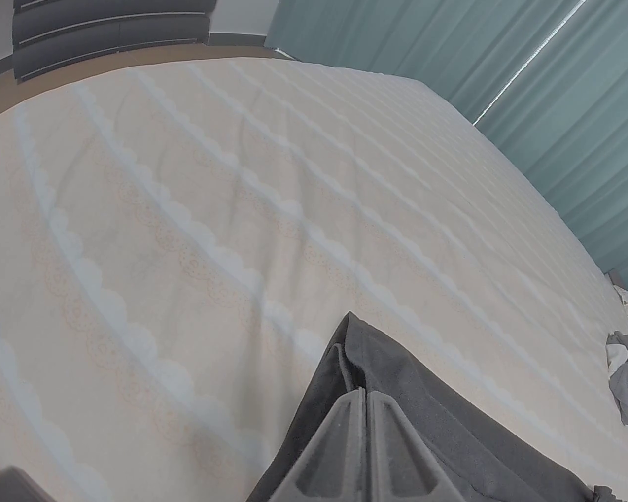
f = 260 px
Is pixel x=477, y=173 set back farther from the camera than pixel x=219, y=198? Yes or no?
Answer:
yes
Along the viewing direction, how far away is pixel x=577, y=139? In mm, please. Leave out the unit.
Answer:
831
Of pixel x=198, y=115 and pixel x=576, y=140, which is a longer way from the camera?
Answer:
pixel x=576, y=140
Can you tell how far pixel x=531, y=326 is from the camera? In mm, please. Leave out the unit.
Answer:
270
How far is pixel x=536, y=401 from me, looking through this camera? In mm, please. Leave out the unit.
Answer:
197
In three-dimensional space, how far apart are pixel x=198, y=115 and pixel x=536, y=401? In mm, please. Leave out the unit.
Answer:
512
